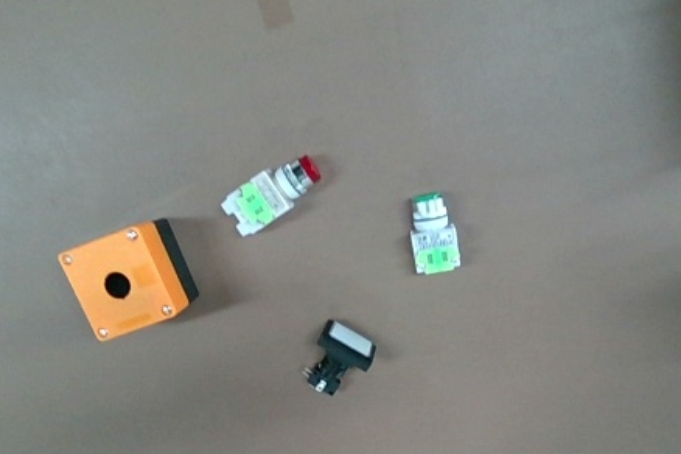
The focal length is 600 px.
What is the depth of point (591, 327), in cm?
54.1
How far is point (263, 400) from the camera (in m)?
0.57
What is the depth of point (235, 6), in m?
0.48
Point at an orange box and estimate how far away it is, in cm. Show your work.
Location: (129, 279)
Endpoints: (79, 300), (182, 259)
Span in pixels = sqrt((182 - 79)**2 + (300 - 259)**2) = 111 px
Real span ~ 8.7 cm
Distance = focal length * real span / span in pixels = 600 * 8.7 / 111 = 47.0 cm
